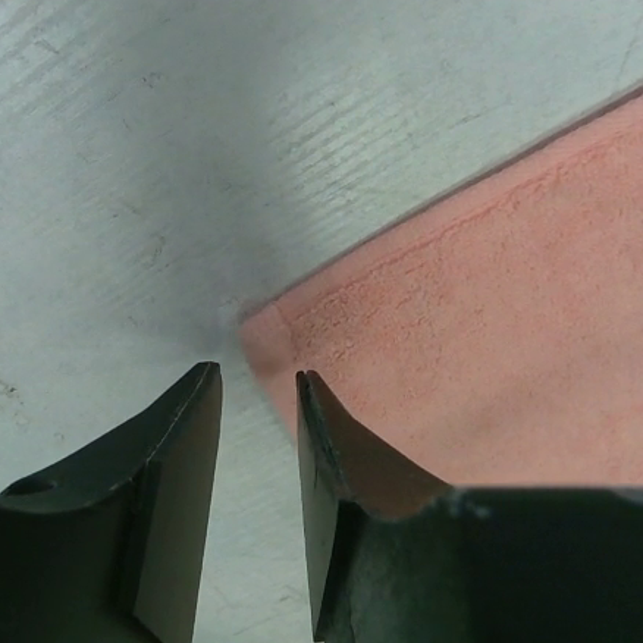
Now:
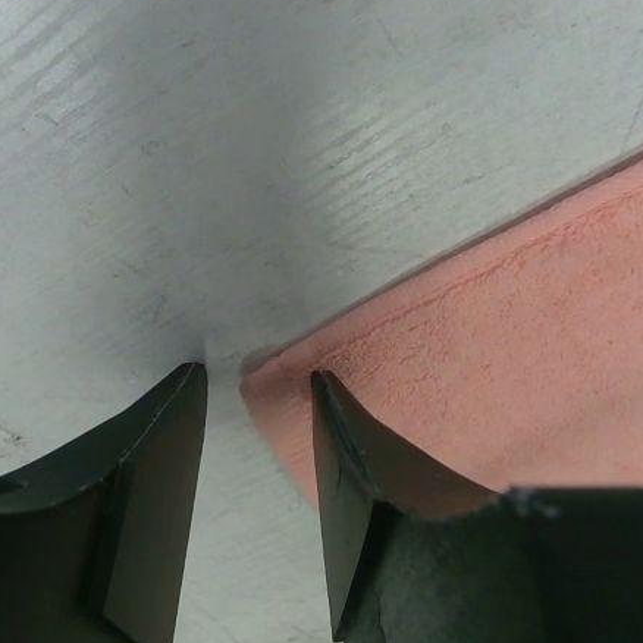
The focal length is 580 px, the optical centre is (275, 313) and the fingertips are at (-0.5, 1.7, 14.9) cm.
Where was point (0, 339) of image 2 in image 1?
out of view
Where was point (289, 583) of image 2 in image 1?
[282, 540]
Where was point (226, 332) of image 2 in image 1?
[225, 275]
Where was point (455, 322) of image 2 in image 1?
[451, 264]
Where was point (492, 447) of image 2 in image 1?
[483, 394]
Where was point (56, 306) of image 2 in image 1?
[54, 247]
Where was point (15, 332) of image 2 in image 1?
[11, 276]
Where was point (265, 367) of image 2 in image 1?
[263, 311]
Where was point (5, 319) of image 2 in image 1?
[0, 261]
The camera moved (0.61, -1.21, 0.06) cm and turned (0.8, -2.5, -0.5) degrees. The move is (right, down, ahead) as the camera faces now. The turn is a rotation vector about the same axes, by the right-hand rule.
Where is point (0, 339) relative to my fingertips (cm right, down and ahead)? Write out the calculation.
Same point in image 1: out of view, so can't triangulate
Depth ≈ 14.1 cm
Right of the camera = (x − centre x) × depth ÷ focal length = (0 − 275) × 14.1 ÷ 580 = -6.7 cm
Down from the camera = (y − centre y) × depth ÷ focal length = (339 − 313) × 14.1 ÷ 580 = 0.6 cm
From the fingertips = (right, down, depth) − fingertips = (-6.7, 0.6, 14.1) − (-0.5, 1.7, 14.9) = (-6.2, -1.1, -0.8) cm
Between the fingers? no
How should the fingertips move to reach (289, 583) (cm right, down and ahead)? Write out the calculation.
Same point in image 1: (282, 540)
Lens distortion: small
Without the rotation = (282, 540) rotated by (-0.8, 2.5, 0.5) degrees = (305, 550)
Parallax in y = 550 − 583 = -33 px
Pixels from centre = 550 − 313 = 237 px
Depth = (focal length × move down − pixels from centre × move ahead) ÷ parallax = (580 × (-1.21) − 237 × 0.06) ÷ (-33) = (-701.8 − 14.22) ÷ (-33) = -716.02 ÷ (-33) = 21.7 cm
Right of the camera = (x − centre x) × depth ÷ focal length = (289 − 275) × 21.7 ÷ 580 = 0.5 cm
Down from the camera = (y − centre y) × depth ÷ focal length = (583 − 313) × 21.7 ÷ 580 = 10.1 cm
From the fingertips = (right, down, depth) − fingertips = (0.5, 10.1, 21.7) − (-0.5, 1.7, 14.9) = (1.0, 8.4, 6.8) cm
Between the fingers? no
